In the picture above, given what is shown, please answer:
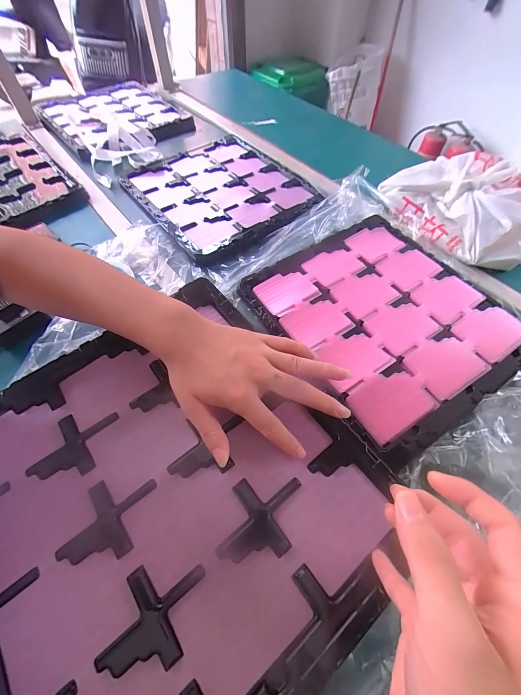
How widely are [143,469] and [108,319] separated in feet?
0.482

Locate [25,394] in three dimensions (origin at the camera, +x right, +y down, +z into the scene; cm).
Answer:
(-25.4, 5.0, 31.0)

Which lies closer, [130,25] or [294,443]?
[294,443]

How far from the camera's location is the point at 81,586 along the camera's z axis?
8.95 inches

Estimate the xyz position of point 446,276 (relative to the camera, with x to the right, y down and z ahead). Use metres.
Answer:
(0.321, -0.122, 0.495)

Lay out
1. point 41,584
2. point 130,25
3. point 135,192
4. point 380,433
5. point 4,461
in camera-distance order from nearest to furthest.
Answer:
point 41,584, point 4,461, point 380,433, point 135,192, point 130,25

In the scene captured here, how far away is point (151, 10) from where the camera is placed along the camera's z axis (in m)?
0.671

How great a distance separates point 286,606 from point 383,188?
2.344 feet

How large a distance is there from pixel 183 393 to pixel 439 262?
504mm

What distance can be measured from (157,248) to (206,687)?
1.897 feet

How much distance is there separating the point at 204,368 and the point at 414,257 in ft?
1.483

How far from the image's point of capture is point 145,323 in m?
0.265

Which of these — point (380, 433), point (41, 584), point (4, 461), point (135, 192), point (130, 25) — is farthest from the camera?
point (130, 25)

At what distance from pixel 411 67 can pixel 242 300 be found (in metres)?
2.430

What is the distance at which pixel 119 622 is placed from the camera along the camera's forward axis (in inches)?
8.55

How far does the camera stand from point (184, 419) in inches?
11.70

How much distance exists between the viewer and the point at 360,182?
637 millimetres

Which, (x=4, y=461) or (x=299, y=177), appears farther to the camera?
(x=299, y=177)

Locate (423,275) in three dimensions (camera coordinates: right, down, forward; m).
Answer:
(0.279, -0.124, 0.491)

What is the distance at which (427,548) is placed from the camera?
0.137 meters

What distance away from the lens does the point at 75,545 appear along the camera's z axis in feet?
0.792

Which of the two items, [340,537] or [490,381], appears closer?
[340,537]

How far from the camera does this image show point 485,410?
37.7cm
